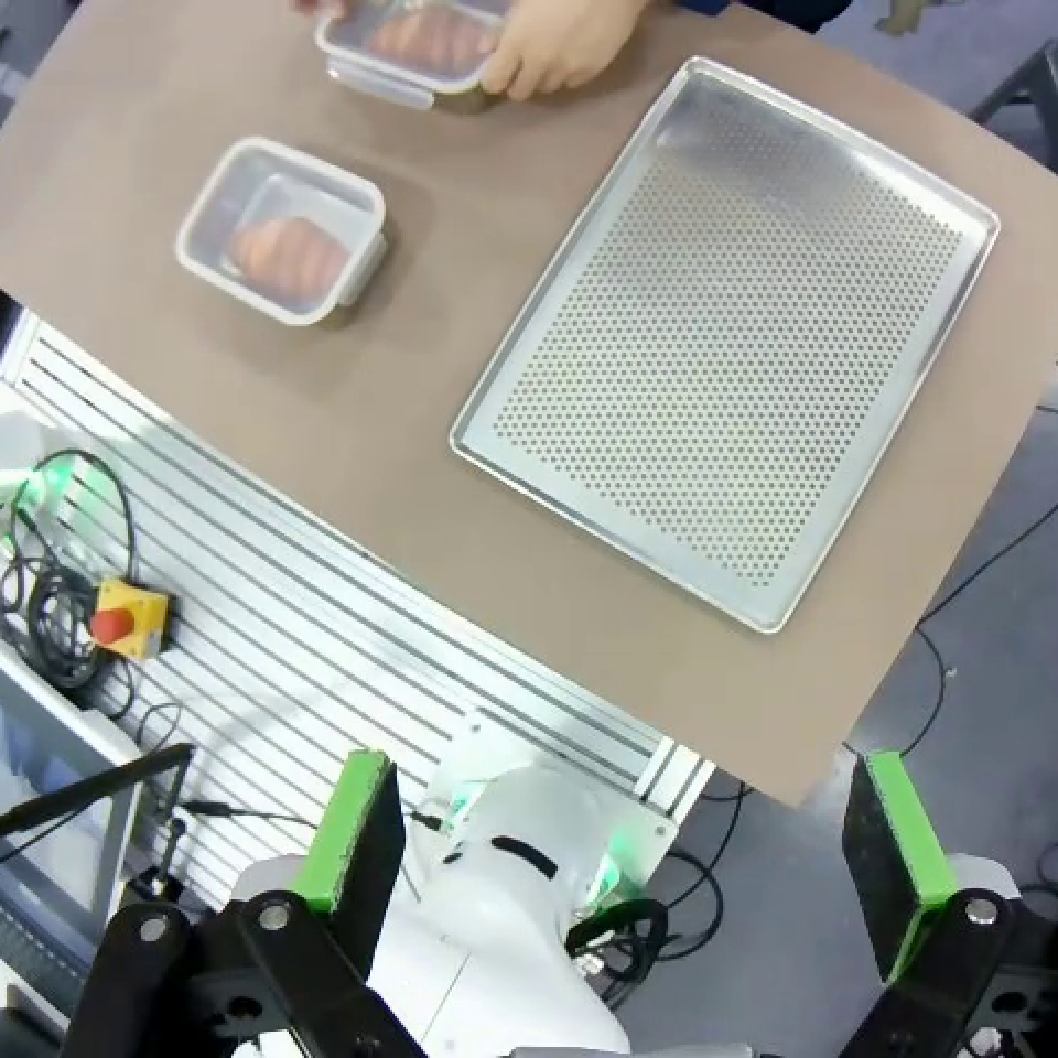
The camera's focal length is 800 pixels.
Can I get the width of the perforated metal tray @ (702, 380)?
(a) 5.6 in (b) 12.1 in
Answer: b
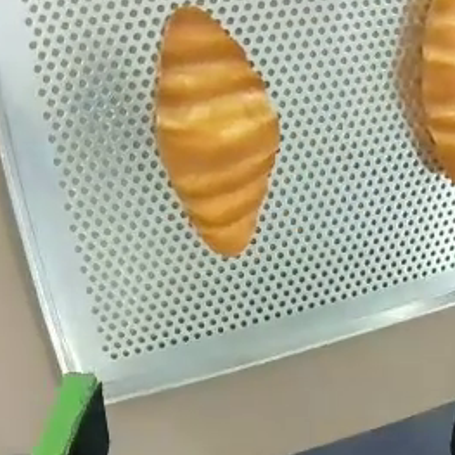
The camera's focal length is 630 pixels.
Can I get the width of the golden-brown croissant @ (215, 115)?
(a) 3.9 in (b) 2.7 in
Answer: b
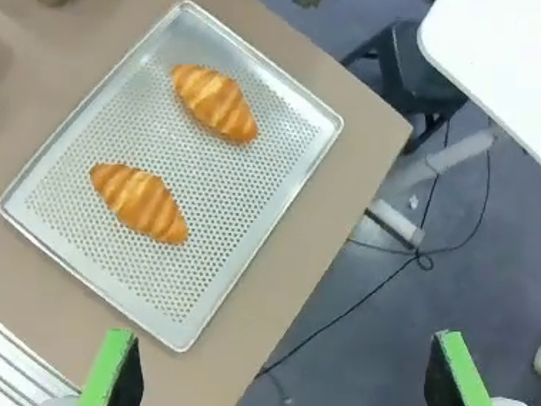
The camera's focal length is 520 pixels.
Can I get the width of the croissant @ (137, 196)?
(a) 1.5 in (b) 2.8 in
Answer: b
